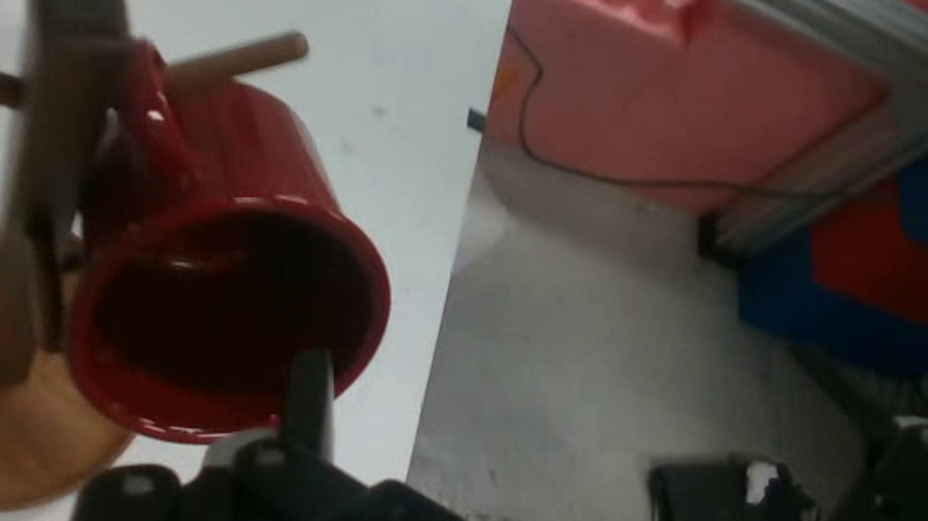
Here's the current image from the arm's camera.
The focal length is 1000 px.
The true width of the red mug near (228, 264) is 10.3 cm.
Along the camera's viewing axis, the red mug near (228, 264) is 40.3 cm out.
